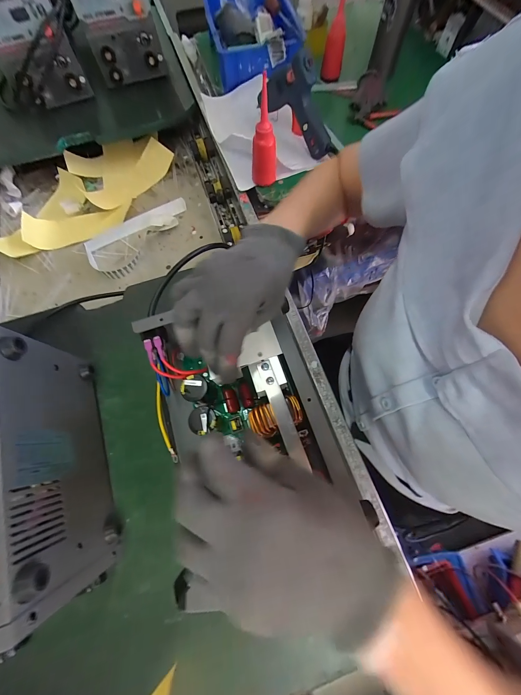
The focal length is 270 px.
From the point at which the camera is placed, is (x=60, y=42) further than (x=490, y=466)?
Yes

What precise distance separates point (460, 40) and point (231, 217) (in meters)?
0.80

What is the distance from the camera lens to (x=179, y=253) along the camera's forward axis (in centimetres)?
63.6

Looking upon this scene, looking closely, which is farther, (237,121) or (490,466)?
(237,121)

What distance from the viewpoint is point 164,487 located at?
0.37 m

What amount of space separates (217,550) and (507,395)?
0.660 ft

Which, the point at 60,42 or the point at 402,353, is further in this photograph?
the point at 60,42

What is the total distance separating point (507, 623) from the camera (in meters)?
0.57

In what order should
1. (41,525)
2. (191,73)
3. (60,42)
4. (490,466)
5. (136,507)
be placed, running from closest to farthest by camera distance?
(490,466), (41,525), (136,507), (60,42), (191,73)

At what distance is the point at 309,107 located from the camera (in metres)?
0.52

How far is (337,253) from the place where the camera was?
846mm

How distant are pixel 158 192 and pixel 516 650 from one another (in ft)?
4.30

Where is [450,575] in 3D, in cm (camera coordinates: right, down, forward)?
(63.1, 75.7, 88.2)

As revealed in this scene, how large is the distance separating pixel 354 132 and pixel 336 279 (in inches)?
14.96

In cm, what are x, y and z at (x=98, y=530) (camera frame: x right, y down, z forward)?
(-20.1, 22.6, 32.9)

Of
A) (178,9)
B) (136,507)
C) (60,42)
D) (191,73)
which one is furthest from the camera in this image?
(178,9)

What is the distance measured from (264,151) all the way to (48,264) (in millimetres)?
541

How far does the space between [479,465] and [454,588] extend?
3.479 ft

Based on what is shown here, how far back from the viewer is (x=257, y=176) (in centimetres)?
53.8

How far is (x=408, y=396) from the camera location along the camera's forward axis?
9.61 inches

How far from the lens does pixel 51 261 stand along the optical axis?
61.8cm

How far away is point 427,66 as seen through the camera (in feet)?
2.57

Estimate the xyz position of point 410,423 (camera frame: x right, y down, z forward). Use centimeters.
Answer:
(13.5, 6.8, 23.9)
